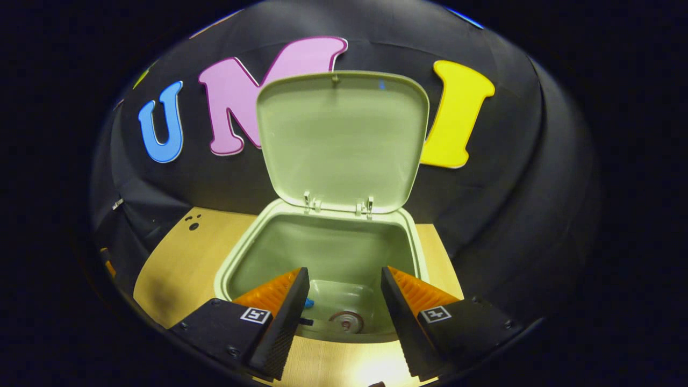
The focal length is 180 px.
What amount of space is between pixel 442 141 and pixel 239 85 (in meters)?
0.46

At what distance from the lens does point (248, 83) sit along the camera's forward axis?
0.23 meters

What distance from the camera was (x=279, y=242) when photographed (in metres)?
0.26

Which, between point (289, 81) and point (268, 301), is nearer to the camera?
point (268, 301)

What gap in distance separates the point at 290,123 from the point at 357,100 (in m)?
0.08

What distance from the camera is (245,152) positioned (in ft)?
1.18

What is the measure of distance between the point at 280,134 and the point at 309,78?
82mm

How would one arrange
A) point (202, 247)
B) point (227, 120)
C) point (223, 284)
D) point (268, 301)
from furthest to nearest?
1. point (202, 247)
2. point (227, 120)
3. point (223, 284)
4. point (268, 301)

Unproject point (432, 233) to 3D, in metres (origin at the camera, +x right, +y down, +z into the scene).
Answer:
(0.321, 0.142, 0.555)

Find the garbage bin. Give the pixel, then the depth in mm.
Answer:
[244,252], 162 mm

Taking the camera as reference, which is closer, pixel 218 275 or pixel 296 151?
pixel 218 275

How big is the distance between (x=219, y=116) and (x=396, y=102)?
384mm

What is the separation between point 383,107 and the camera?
149mm

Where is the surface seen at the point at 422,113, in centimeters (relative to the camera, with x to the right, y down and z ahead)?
(8.2, -10.0, 14.6)

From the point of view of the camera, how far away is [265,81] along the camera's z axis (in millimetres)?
234

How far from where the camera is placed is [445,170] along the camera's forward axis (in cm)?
37.8

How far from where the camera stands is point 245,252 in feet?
0.54

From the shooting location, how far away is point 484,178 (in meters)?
0.38
